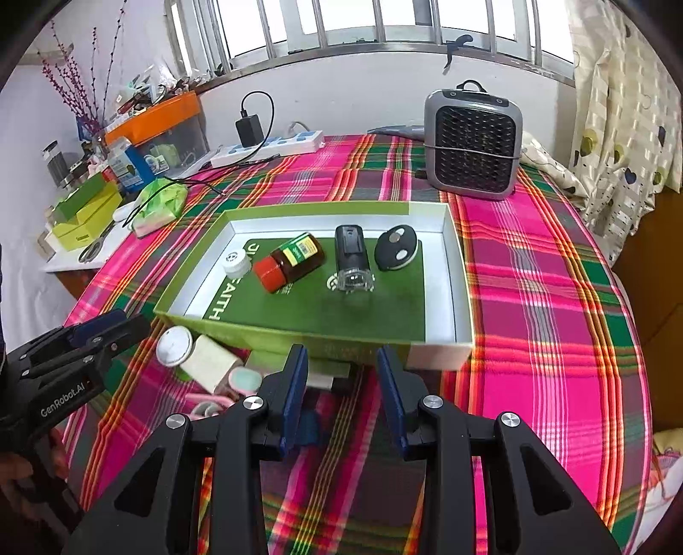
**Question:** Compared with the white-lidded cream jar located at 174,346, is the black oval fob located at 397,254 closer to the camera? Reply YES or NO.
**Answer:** NO

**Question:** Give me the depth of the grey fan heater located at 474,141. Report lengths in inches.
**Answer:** Maybe 9.1 inches.

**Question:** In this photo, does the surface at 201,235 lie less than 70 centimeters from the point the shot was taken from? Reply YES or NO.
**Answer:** YES

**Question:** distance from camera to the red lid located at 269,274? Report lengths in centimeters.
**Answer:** 20.7 centimeters from the camera.

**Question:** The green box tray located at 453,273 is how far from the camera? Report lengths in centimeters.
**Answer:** Approximately 19.7 centimeters.

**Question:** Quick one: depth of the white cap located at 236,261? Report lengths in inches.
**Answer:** 9.1 inches.

